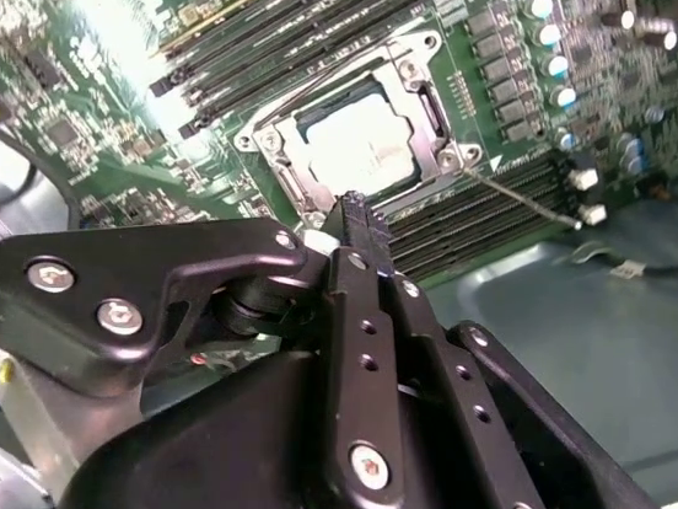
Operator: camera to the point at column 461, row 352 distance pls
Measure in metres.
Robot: 0.10
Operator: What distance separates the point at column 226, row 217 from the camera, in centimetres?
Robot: 25
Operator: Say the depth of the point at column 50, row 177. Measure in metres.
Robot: 0.23
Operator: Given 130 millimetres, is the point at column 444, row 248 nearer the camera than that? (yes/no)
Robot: no
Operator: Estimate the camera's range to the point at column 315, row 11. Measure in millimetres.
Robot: 202
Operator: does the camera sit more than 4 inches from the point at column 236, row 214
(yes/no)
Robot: yes
